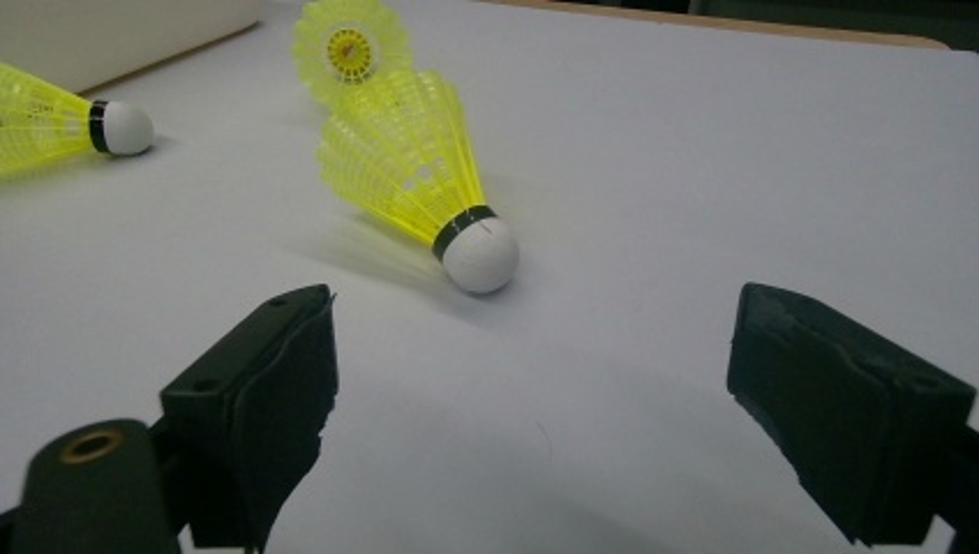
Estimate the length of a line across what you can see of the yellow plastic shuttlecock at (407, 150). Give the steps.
Actual span ≈ 7.0 cm
Endpoints: (345, 103), (504, 223)
Span in pixels = √((504 − 345)² + (223 − 103)²) = 199 px
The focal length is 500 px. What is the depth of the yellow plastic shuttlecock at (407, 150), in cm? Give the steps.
Depth = focal length × actual span / span in pixels = 500 × 7.0 / 199 = 17.6 cm
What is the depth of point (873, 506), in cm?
6.4
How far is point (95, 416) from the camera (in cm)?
14.8
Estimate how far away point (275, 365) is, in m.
0.070
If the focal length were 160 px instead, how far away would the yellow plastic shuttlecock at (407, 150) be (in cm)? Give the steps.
Depth = focal length × actual span / span in pixels = 160 × 7.0 / 199 = 5.6 cm
